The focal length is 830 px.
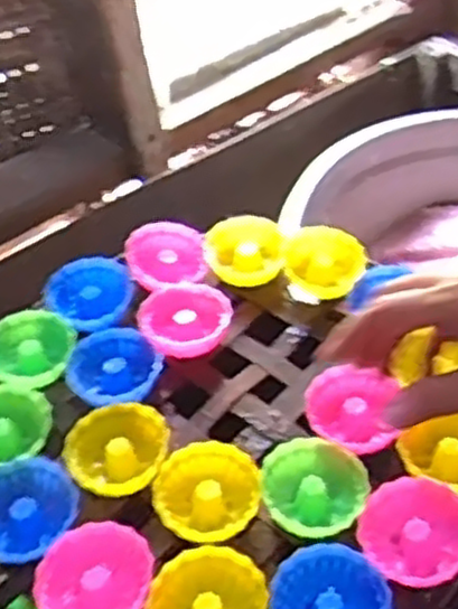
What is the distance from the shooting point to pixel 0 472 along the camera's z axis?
514mm

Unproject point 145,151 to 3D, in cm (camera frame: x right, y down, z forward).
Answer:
(-9.4, -17.1, 92.6)

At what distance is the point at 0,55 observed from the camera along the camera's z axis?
83.1 centimetres

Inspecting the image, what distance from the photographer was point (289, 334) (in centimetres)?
61.5

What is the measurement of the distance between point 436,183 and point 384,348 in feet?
1.710

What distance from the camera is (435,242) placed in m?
0.881

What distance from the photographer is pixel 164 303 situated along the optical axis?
0.610m

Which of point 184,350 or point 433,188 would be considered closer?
point 184,350

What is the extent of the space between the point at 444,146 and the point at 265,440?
46.6 cm

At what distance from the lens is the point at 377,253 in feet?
3.015

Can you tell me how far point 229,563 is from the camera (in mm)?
469

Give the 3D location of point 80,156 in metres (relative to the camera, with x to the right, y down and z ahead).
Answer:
(-0.166, -0.165, 0.922)

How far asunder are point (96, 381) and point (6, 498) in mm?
102

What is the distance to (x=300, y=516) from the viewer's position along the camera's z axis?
506 mm

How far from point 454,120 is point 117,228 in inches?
15.16

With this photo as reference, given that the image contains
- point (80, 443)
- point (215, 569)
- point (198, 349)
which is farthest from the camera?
point (198, 349)

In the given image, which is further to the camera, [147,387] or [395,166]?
[395,166]

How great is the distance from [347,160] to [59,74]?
31.7cm

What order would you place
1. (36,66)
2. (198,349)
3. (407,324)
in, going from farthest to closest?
(36,66)
(198,349)
(407,324)

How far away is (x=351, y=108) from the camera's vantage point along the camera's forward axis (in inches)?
36.13

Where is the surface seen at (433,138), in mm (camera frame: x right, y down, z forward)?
(218, -177, 874)

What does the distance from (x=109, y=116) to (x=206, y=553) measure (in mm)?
564

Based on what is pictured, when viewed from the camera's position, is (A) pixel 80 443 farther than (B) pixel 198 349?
No
